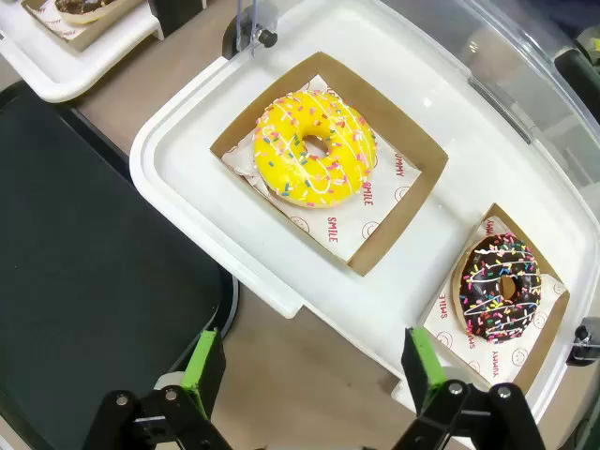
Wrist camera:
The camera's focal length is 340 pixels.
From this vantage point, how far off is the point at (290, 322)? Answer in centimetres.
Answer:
25.2
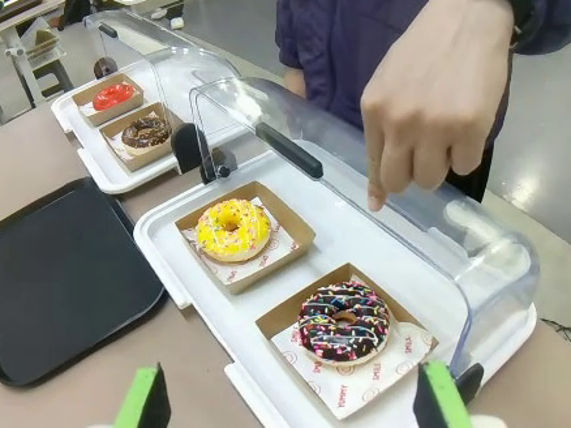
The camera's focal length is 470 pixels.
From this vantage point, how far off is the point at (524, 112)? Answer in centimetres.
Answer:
224.7
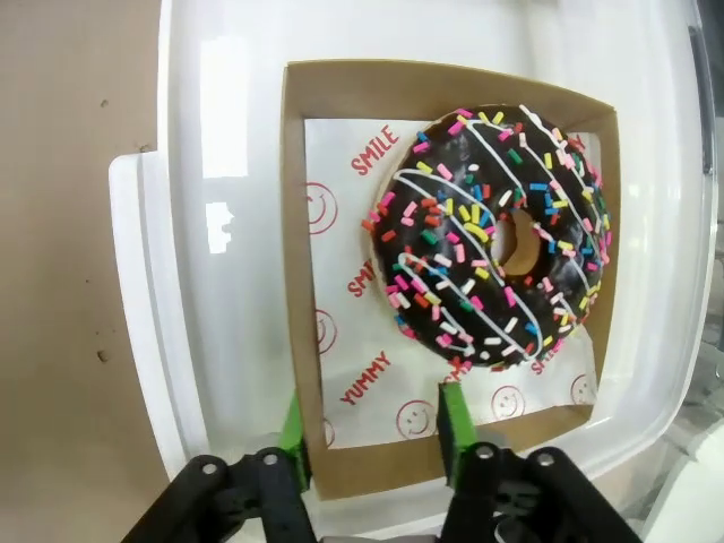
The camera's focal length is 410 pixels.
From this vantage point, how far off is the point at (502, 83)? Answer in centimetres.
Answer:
11.8
